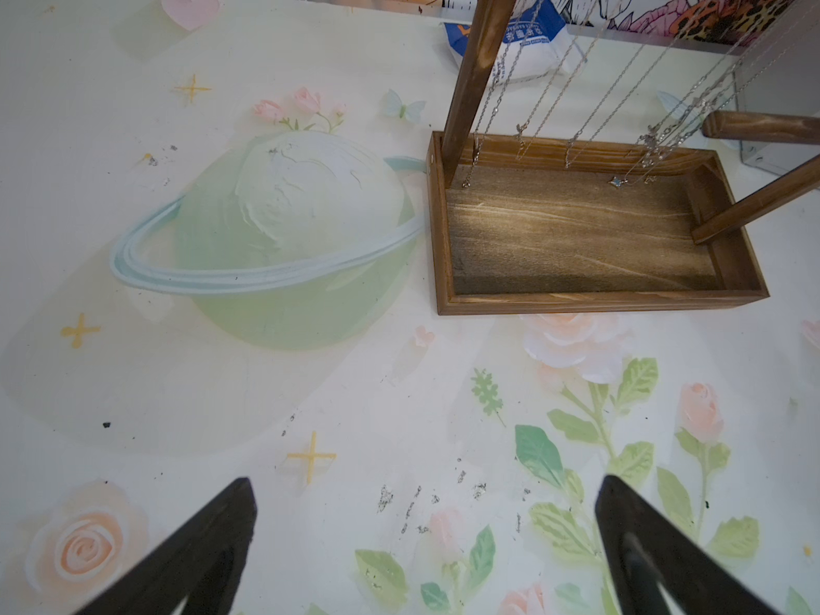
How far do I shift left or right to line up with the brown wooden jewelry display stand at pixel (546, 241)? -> 112 mm right.
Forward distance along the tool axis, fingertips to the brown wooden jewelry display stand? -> 263 mm.
